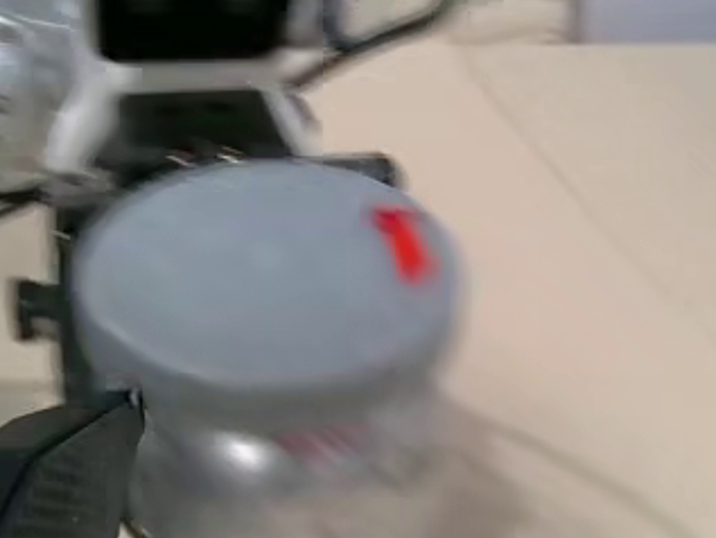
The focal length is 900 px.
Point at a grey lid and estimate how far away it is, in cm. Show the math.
Location: (247, 292)
Edges: (73, 294), (455, 294)
Size in pixels = 455 - 73 = 382 px
Real size ≈ 5.0 cm
Depth = focal length × real size / size in pixels = 900 × 5.0 / 382 = 11.8 cm
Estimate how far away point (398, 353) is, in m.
0.110
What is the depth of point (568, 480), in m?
0.362
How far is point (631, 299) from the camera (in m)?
0.468
